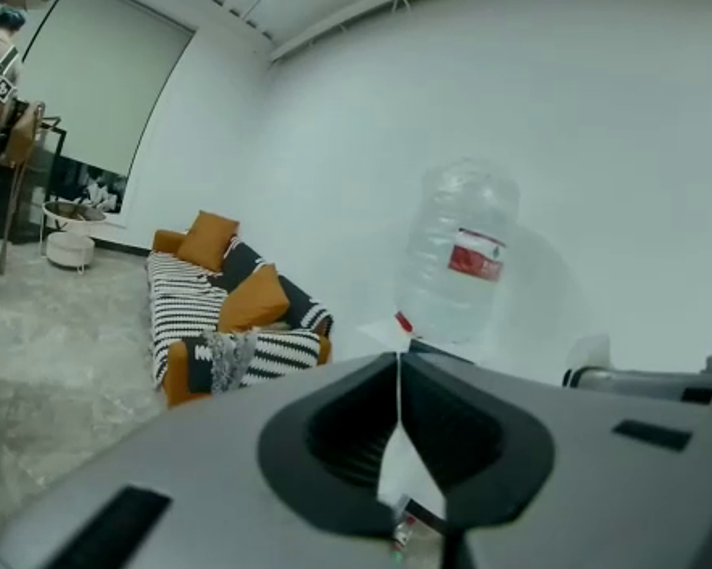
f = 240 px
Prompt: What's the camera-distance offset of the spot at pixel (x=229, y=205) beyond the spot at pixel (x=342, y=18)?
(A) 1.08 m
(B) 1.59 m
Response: A

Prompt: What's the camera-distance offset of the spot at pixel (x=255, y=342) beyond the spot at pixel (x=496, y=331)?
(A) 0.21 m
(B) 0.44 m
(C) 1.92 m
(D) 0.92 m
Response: A

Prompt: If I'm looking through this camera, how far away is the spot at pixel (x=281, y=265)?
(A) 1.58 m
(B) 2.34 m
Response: A

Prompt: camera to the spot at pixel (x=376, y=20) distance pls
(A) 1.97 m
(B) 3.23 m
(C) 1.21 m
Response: C

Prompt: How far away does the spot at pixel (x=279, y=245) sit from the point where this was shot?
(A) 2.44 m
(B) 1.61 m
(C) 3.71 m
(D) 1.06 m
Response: B

